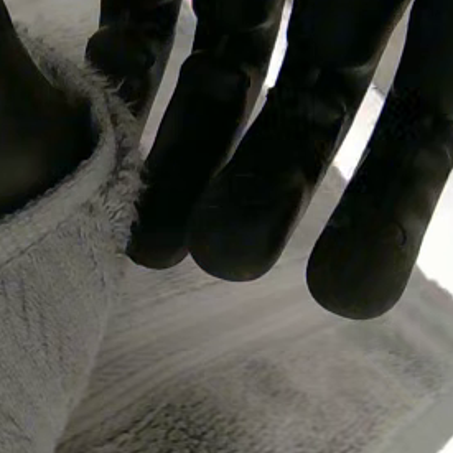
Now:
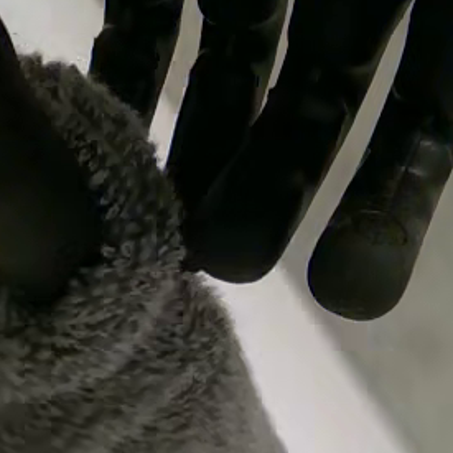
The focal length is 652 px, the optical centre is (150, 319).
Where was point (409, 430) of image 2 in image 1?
out of view
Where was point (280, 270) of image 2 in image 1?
hidden
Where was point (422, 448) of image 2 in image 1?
out of view
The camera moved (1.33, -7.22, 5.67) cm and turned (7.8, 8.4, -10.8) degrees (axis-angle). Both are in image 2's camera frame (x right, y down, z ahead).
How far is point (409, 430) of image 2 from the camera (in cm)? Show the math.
In image 1: out of view, so can't triangulate
Depth by eye ≈ 61.1 cm
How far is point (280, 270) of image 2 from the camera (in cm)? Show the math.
In image 1: hidden, so can't triangulate
Depth by eye ≈ 66.0 cm
